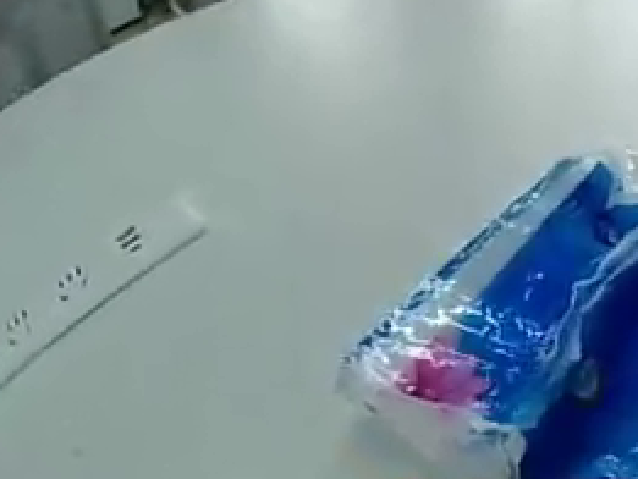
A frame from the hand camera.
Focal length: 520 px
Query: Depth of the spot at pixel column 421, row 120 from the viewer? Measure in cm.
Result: 32.4 centimeters.
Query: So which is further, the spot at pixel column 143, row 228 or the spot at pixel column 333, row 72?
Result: The spot at pixel column 333, row 72.
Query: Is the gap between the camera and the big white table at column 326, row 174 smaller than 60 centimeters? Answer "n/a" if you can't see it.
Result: Yes.
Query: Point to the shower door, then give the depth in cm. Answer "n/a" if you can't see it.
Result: n/a
